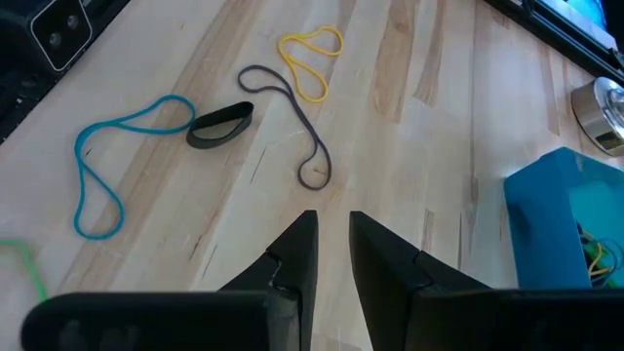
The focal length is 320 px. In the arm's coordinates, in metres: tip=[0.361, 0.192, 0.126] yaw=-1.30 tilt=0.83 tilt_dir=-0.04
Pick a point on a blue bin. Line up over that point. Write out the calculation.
Blue bin: at (564, 191)
Where the gripper would land: (263, 273)
Error right in the picture ~ 0.272 m
Error up in the picture ~ 0.080 m
Picture right, in the arm's axes = (cos(yaw), sin(yaw)) = (cos(-1.30), sin(-1.30)) = (0.267, -0.964)
Picture up, in the arm's axes = (-sin(yaw), cos(yaw)) = (0.964, 0.267)
Move = error right * picture right + error up * picture up = 0.272 * (0.267, -0.964) + 0.080 * (0.964, 0.267) = (0.150, -0.241) m
Goal = tip + move = (0.361, 0.192) + (0.150, -0.241) = (0.511, -0.049) m
Length of the move = sqrt(0.150**2 + (-0.241)**2) = 0.284 m
Lined up before moving (within 0.02 m)? 0.284 >= 0.02, so no
